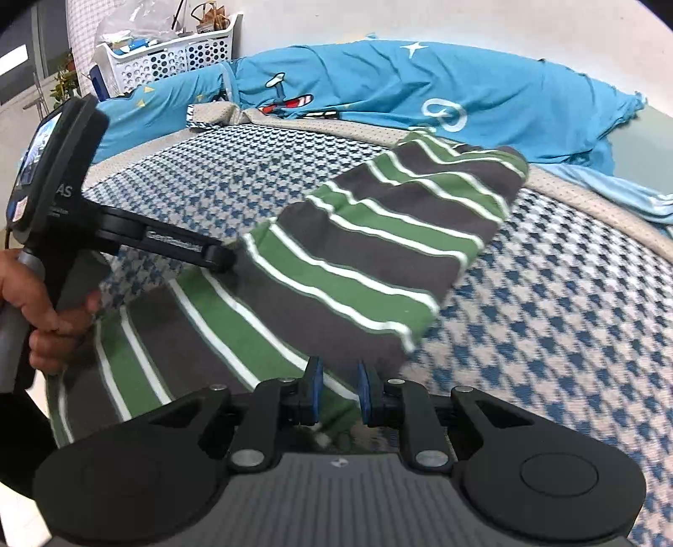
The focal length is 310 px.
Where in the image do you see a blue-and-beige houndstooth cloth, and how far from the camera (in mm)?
(568, 319), 184 mm

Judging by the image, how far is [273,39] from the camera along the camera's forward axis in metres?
0.62

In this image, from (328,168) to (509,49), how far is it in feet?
1.19

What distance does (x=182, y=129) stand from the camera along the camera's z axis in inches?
24.41

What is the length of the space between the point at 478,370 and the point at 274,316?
0.441ft

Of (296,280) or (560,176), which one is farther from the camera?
(560,176)

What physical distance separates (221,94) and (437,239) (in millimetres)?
717

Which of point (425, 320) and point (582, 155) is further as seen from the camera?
point (582, 155)

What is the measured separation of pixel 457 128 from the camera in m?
0.39

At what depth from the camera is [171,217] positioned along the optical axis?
328 millimetres

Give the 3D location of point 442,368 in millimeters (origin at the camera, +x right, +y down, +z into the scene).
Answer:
(61, 45, 174)

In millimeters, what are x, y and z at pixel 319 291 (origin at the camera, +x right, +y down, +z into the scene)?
(-13, -1, 218)

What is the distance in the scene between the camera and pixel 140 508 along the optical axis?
0.04 metres

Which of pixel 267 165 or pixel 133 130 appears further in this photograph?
pixel 133 130

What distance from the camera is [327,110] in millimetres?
501

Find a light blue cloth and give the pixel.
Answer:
(622,189)

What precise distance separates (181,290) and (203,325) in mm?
40

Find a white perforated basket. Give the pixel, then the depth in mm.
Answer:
(177, 54), 574 mm

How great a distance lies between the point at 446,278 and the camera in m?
0.20

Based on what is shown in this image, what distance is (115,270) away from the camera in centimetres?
26.9
